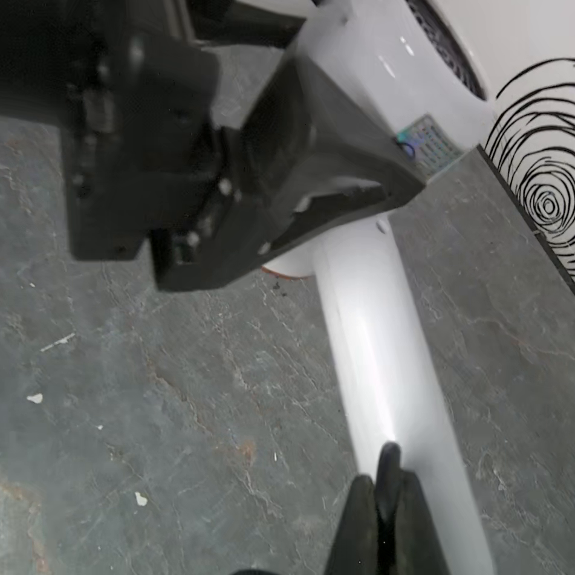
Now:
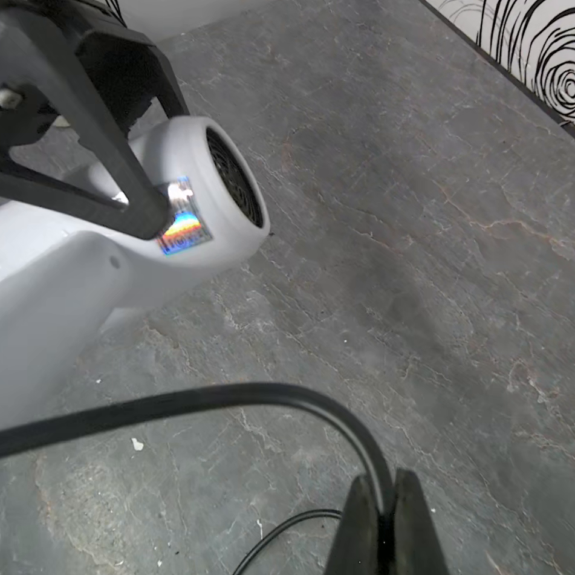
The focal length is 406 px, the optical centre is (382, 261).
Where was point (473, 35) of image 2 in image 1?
hidden
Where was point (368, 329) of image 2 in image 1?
hidden
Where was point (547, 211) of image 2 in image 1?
[519, 316]
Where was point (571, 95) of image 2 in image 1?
[547, 212]
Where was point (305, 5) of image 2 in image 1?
hidden
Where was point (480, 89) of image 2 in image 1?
[476, 186]
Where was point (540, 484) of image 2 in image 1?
[494, 561]
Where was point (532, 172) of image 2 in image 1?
[511, 277]
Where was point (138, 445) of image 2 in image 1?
[141, 500]
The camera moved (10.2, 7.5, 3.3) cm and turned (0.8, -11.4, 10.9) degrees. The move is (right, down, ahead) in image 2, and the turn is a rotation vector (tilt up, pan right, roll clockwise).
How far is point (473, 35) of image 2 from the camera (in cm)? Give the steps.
Match in image 1: hidden, so can't triangulate
Depth ≈ 58.8 cm
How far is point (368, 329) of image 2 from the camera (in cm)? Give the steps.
Match in image 1: hidden, so can't triangulate
Depth ≈ 36.0 cm
